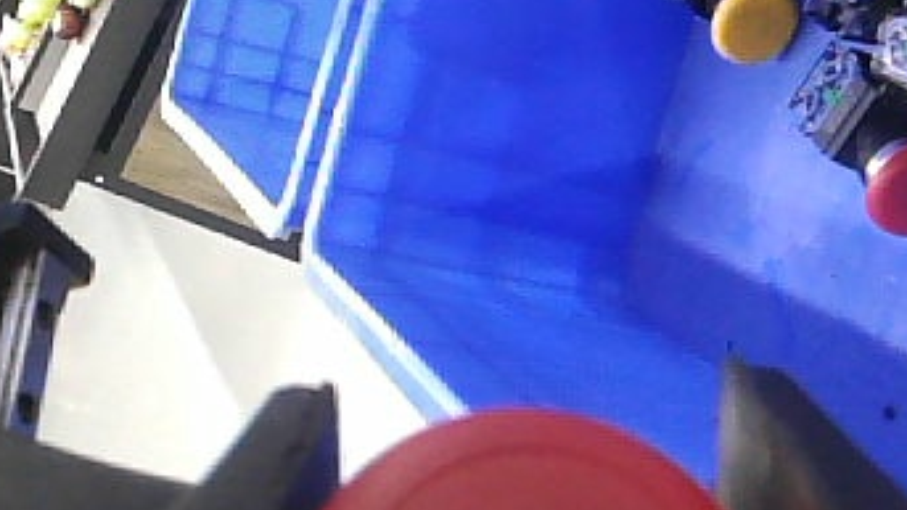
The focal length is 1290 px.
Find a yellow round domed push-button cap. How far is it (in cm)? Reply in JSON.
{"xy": [757, 19], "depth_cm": 54.3}
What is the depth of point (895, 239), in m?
0.465
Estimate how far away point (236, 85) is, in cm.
99.5
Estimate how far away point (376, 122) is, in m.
0.575
